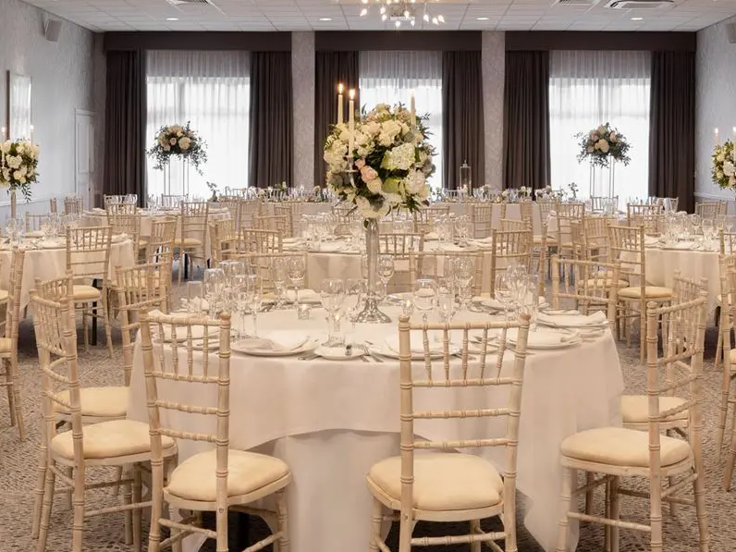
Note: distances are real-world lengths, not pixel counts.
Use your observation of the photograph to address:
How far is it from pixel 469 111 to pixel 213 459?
611 inches

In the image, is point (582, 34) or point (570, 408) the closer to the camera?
point (570, 408)

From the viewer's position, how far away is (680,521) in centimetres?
468

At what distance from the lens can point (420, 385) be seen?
10.7ft

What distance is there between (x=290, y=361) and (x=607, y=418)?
1.34m

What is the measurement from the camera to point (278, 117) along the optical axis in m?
18.7

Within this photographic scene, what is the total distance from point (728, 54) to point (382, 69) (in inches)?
235

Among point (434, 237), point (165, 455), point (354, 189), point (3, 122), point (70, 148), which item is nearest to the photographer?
point (165, 455)

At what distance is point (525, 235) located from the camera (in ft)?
26.5

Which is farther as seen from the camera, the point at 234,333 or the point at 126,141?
the point at 126,141

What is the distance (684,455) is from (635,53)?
1587cm

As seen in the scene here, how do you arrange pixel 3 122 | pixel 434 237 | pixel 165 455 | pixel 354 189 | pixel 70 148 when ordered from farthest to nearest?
pixel 70 148 → pixel 3 122 → pixel 434 237 → pixel 354 189 → pixel 165 455

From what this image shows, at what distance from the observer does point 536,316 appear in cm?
446

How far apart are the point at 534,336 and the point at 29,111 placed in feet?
42.1

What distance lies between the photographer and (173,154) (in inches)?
671

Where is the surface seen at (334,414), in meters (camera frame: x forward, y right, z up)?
(3.72, -0.12, -0.50)

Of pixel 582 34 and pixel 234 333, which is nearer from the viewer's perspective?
pixel 234 333

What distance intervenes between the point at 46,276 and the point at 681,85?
13238 millimetres

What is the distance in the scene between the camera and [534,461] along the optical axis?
3812 mm

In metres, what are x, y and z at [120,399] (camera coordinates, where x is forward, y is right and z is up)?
(4.47, -1.06, -0.53)

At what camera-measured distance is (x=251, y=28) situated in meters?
17.8

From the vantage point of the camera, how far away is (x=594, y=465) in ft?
12.2

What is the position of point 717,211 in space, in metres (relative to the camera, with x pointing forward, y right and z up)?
(13.47, 4.58, 0.85)
